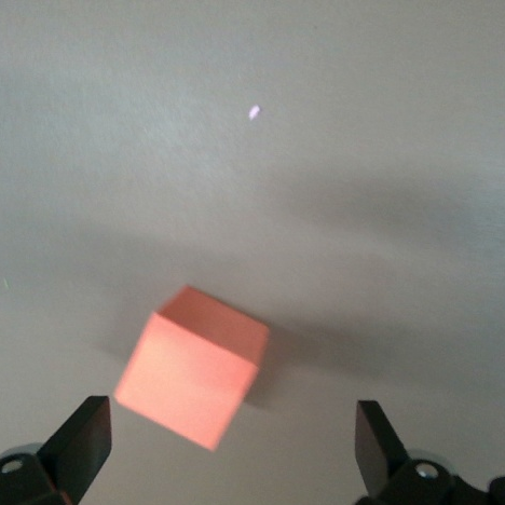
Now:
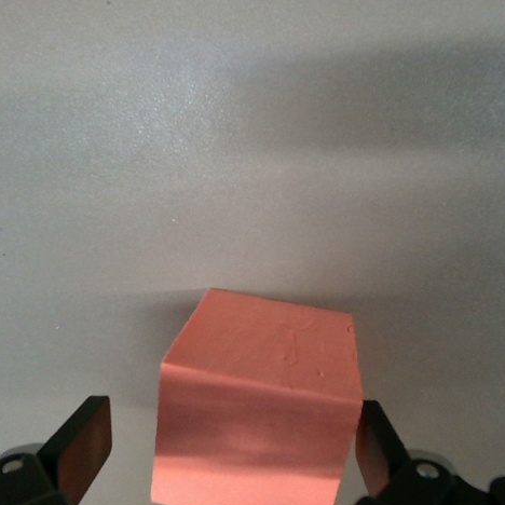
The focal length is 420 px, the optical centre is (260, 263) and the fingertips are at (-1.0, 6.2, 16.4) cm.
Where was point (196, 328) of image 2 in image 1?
[176, 303]
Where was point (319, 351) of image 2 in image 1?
[243, 337]
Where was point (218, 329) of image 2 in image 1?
[189, 308]
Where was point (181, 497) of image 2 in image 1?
[135, 399]
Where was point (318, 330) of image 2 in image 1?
[246, 328]
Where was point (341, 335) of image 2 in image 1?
[259, 335]
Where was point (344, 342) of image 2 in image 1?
[259, 339]
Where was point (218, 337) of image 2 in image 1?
[188, 311]
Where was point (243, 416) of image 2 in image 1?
[192, 355]
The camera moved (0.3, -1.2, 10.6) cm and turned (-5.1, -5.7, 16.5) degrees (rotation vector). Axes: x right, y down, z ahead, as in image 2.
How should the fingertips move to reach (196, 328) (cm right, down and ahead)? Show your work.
In image 1: (176, 303)
Lens distortion: small
Corrected for the turn = (176, 303) rotated by (5.1, 5.7, -16.5) degrees = (228, 282)
Parallax in y = 282 − 328 = -46 px
Pixels from centre = 282 − 263 = 19 px
Depth = (focal length × move down − pixels from centre × move ahead) ÷ parallax = (420 × (-1.2) − 19 × 10.6) ÷ (-46) = (-504 − 201.4) ÷ (-46) = -705.4 ÷ (-46) = 15.3 cm
Right of the camera = (x − centre x) × depth ÷ focal length = (196 − 260) × 15.3 ÷ 420 = -2.3 cm
Down from the camera = (y − centre y) × depth ÷ focal length = (328 − 263) × 15.3 ÷ 420 = 2.4 cm
From the fingertips = (right, down, depth) − fingertips = (-2.3, 2.4, 15.3) − (-1.0, 6.2, 16.4) = (-1.3, -3.8, -1.1) cm
If I closed now, would that point be between the fingertips? no
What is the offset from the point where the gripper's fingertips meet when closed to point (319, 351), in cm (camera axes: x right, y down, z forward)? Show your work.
In image 1: (243, 337)
Lens distortion: small
Corrected for the turn = (243, 337) rotated by (5.1, 5.7, -16.5) degrees = (300, 295)
Parallax in y = 295 − 351 = -56 px
Pixels from centre = 295 − 263 = 32 px
Depth = (focal length × move down − pixels from centre × move ahead) ÷ parallax = (420 × (-1.2) − 32 × 10.6) ÷ (-56) = (-504 − 339.2) ÷ (-56) = -843.2 ÷ (-56) = 15.1 cm
Right of the camera = (x − centre x) × depth ÷ focal length = (319 − 260) × 15.1 ÷ 420 = 2.1 cm
Down from the camera = (y − centre y) × depth ÷ focal length = (351 − 263) × 15.1 ÷ 420 = 3.2 cm
From the fingertips = (right, down, depth) − fingertips = (2.1, 3.2, 15.1) − (-1.0, 6.2, 16.4) = (3.1, -3.0, -1.3) cm
If I closed now, would that point be between the fingertips? no
